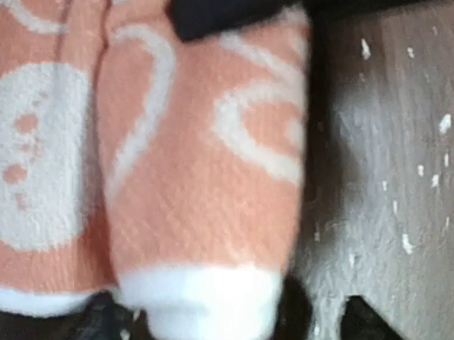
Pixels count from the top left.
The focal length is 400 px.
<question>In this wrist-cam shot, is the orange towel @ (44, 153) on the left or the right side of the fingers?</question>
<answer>Left.</answer>
